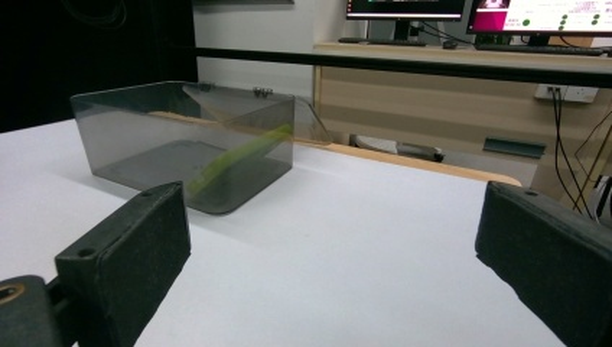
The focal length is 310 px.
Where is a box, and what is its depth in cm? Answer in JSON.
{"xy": [201, 133], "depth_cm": 28.9}
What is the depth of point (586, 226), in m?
0.07
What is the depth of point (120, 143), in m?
0.35
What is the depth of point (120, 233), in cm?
6.5
